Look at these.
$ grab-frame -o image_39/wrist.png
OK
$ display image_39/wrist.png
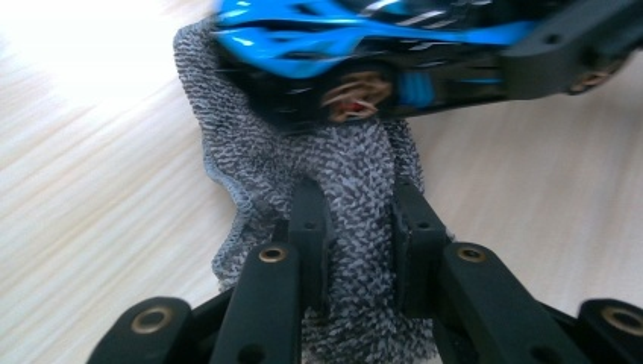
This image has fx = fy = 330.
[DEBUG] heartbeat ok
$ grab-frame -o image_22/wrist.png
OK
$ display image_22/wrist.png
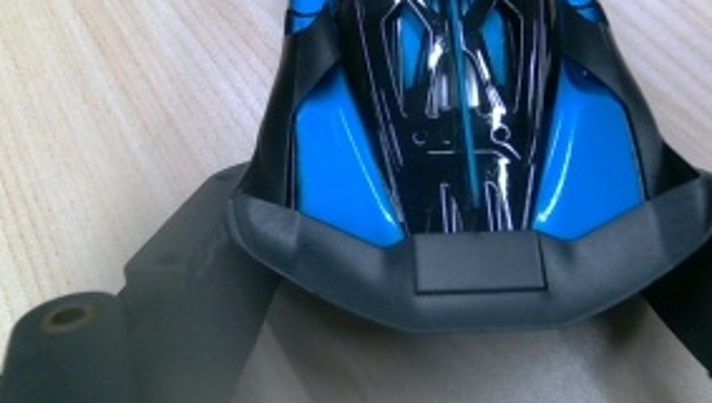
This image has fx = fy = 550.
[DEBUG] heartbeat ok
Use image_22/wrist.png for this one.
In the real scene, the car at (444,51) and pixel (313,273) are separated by 38 mm, point to point.
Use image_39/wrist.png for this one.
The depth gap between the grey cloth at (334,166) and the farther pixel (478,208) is 69 mm.
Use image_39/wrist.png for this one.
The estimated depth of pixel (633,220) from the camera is 161 mm.
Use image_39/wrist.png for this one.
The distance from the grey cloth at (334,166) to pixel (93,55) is 171 mm.
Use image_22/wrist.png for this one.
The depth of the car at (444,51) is 79 mm.
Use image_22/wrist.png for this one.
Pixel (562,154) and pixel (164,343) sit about 57 mm from each other.
